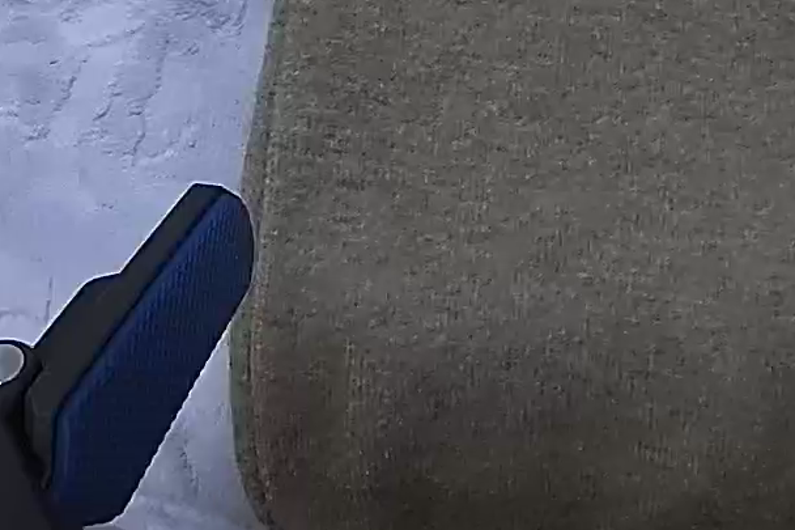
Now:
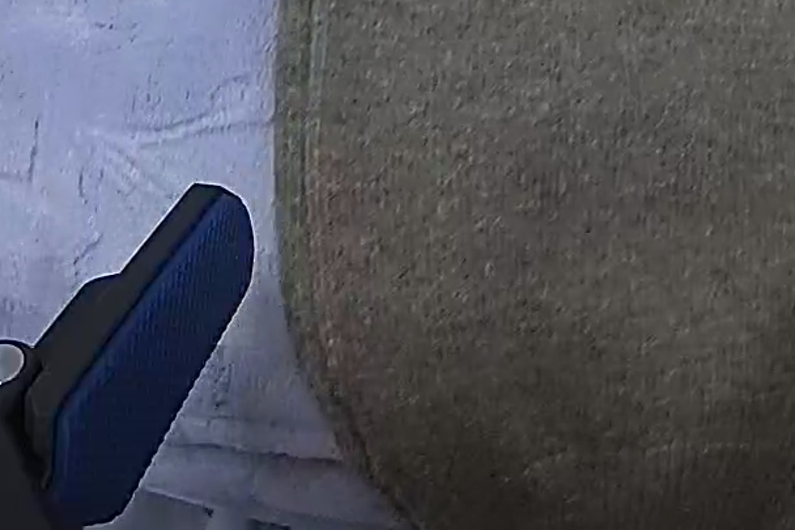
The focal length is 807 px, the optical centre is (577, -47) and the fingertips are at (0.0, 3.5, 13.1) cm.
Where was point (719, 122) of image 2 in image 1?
[596, 364]
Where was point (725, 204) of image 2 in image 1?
[596, 428]
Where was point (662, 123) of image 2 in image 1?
[542, 362]
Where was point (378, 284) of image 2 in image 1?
[302, 450]
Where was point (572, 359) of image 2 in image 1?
[457, 526]
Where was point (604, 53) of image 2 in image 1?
[499, 297]
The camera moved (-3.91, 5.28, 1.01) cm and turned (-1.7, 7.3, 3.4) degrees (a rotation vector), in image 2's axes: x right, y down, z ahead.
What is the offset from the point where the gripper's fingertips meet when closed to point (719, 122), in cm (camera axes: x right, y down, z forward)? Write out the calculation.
Same point in image 1: (596, 364)
Lens distortion: too large to triangulate
Depth ≈ 15.9 cm
Right of the camera = (x − centre x) × depth ÷ focal length = (719 − 577) × 15.9 ÷ 807 = 2.8 cm
Down from the camera = (y − centre y) × depth ÷ focal length = (122 − (-47)) × 15.9 ÷ 807 = 3.3 cm
Offset = (right, down, depth) − fingertips = (2.8, 3.3, 15.9) − (0.0, 3.5, 13.1) = (2.8, -0.2, 2.8) cm
Between the fingers? no
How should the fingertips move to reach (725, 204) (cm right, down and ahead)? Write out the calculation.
Same point in image 1: (596, 428)
Lens distortion: significant, but it mostly cancels in the depth
With the camera's turn undone = (596, 428) rotated by (1.7, -7.3, -3.4) degrees = (521, 399)
Disparity in x = 521 − 725 = -204 px
Pixels from centre = 521 − 577 = -56 px
Depth = (focal length × move right − pixels from centre × move ahead) ÷ disparity = (807 × (-3.91) − (-56) × 1.01) ÷ (-204) = (-3155.37 − (-56.56)) ÷ (-204) = -3098.81 ÷ (-204) = 15.2 cm
Right of the camera ≈ 2.9 cm
Down from the camera ≈ 5.0 cm
Offset = (right, down, depth) − fingertips = (2.9, 5.0, 15.2) − (0.0, 3.5, 13.1) = (2.9, 1.5, 2.1) cm
Between the fingers? no
